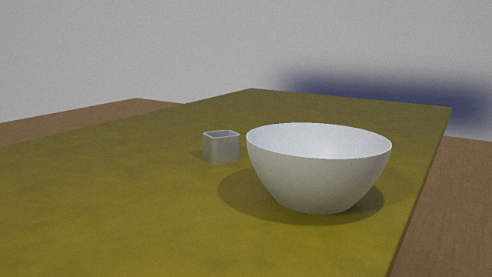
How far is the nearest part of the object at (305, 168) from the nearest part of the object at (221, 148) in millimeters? roughly 140 millimeters
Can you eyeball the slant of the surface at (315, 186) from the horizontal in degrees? roughly 66°
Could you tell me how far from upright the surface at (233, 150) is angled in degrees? roughly 0°
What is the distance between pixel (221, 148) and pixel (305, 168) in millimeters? roughly 354 millimeters
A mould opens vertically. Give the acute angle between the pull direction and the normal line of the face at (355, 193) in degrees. roughly 60°
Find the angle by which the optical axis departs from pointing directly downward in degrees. roughly 76°
